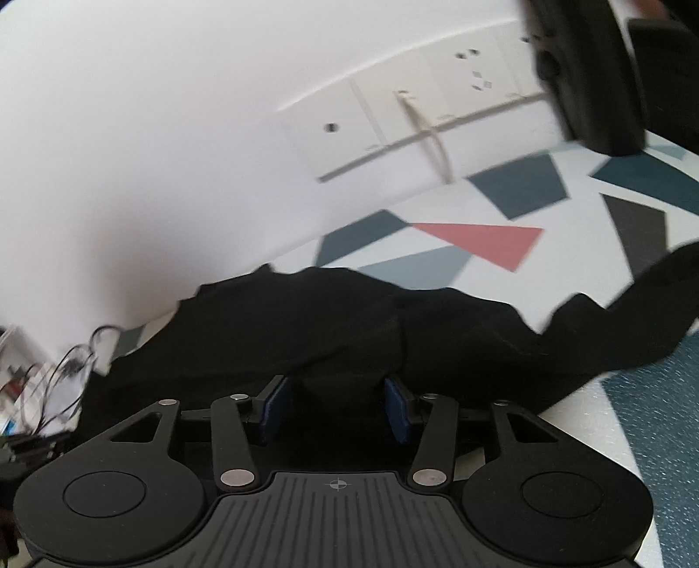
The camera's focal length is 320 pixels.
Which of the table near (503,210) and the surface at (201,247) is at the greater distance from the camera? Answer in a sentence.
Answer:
I'd go with the surface at (201,247).
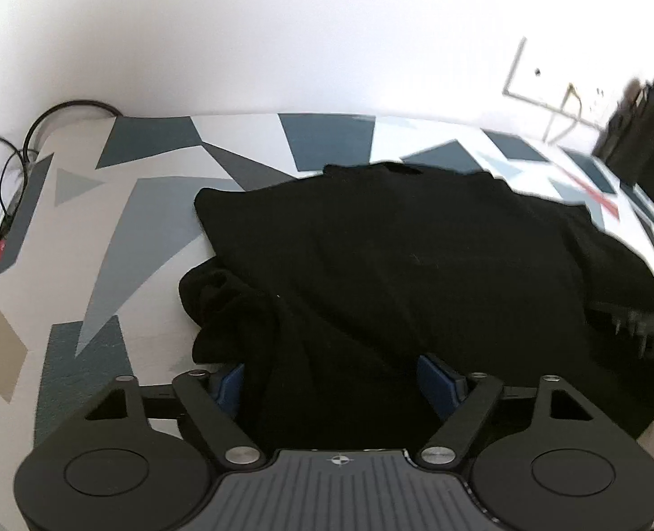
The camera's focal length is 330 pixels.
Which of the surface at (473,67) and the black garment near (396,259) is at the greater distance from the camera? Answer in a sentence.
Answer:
I'd go with the surface at (473,67).
